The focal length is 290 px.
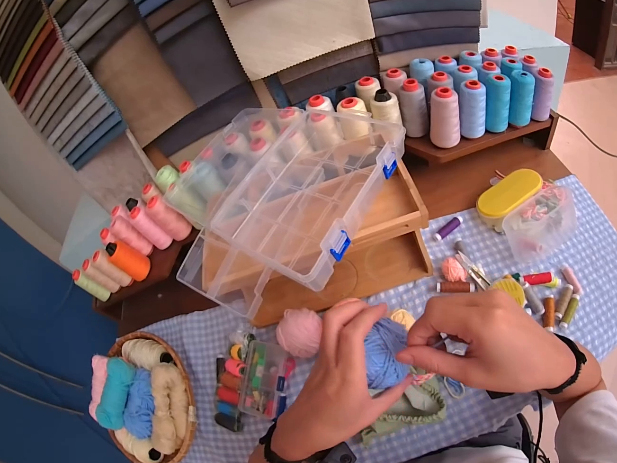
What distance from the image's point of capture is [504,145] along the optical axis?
1.670ft

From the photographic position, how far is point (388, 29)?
393 mm

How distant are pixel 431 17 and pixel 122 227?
713mm

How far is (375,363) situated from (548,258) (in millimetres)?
387

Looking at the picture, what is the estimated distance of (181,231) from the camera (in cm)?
54.8

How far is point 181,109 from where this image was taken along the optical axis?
45.7cm

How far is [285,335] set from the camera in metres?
0.410

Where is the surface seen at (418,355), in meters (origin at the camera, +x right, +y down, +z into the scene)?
(0.077, 0.091, 0.186)

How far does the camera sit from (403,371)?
0.224m

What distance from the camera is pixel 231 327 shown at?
1.734 ft

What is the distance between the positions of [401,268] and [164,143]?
523mm

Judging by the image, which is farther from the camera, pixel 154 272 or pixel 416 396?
pixel 154 272

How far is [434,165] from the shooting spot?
0.552m

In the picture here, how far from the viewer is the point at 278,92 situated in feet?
1.636

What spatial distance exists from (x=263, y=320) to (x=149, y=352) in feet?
0.780

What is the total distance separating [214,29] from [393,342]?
1.518ft

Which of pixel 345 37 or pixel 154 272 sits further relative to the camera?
pixel 154 272

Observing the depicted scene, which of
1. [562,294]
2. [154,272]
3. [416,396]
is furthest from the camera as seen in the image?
[154,272]

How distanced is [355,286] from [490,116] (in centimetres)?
38.2

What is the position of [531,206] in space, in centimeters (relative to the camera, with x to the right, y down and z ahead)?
(38.0, -4.4, 39.3)

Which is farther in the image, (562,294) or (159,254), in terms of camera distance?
(159,254)

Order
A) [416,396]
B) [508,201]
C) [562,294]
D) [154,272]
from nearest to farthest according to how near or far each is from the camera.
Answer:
[416,396] < [562,294] < [508,201] < [154,272]

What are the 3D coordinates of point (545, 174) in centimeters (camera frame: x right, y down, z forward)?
(47.5, -12.0, 43.9)
